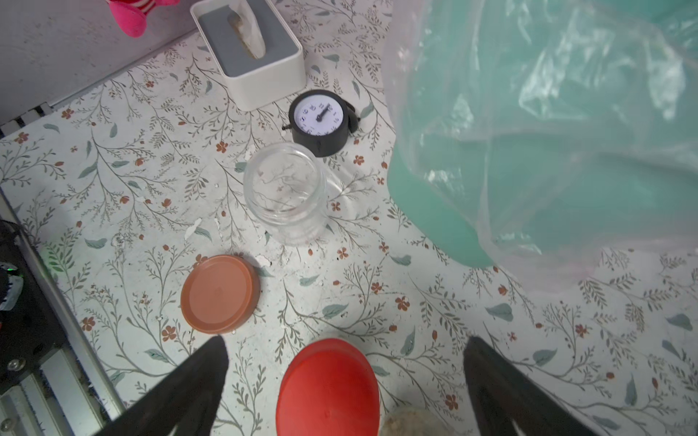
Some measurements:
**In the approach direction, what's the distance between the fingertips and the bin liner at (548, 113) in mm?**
Around 56mm

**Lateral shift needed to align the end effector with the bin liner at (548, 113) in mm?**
Right: 90mm

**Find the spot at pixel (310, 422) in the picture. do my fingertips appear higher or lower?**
Higher

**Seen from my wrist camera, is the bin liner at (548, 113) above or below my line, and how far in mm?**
Up: 76mm

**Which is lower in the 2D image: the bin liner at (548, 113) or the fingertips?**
The fingertips

